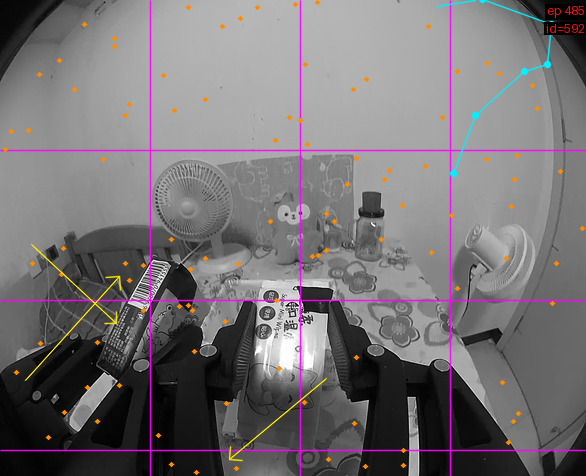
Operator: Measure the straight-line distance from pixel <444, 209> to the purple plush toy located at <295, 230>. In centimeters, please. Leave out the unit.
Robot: 53.4
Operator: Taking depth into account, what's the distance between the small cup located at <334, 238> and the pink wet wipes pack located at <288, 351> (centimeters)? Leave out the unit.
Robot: 56.8
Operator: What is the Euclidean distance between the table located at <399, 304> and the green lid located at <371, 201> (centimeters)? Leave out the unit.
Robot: 26.4
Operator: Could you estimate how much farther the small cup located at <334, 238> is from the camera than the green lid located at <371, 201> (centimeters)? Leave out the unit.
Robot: 10.8
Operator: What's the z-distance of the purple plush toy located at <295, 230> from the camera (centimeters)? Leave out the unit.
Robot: 60.9
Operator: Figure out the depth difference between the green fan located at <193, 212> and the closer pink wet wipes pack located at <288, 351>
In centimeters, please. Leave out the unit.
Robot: 38.8
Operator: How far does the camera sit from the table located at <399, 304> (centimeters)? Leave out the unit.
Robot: 43.4
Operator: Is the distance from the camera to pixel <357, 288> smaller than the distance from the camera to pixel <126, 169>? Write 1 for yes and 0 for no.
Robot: 1
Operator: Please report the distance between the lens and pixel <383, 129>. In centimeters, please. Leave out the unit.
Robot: 56.8
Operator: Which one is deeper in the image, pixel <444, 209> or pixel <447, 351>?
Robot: pixel <444, 209>
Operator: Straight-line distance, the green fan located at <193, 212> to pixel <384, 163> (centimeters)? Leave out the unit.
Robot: 55.8
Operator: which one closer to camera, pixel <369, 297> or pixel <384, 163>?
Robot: pixel <369, 297>
